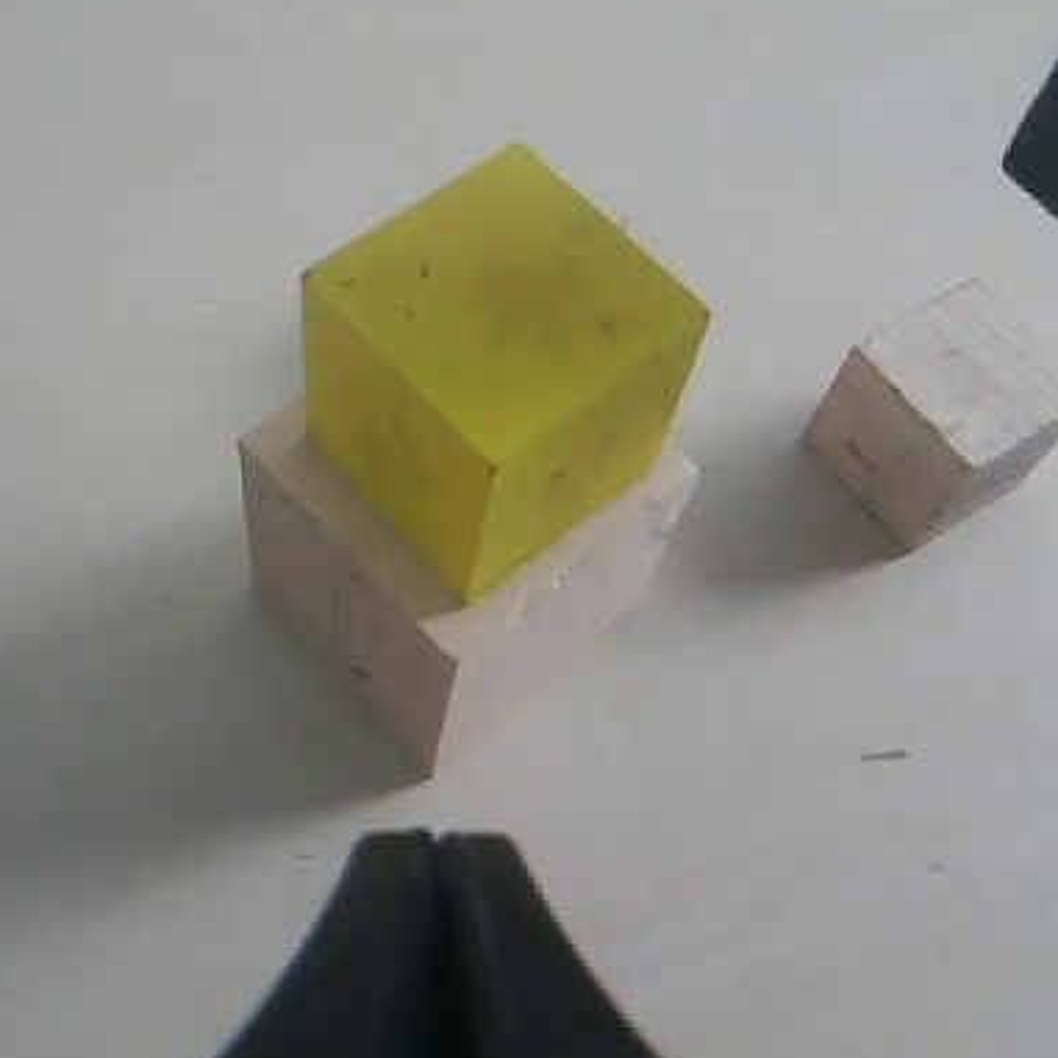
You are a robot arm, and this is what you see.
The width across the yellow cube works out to 80 mm.
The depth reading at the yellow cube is 264 mm.
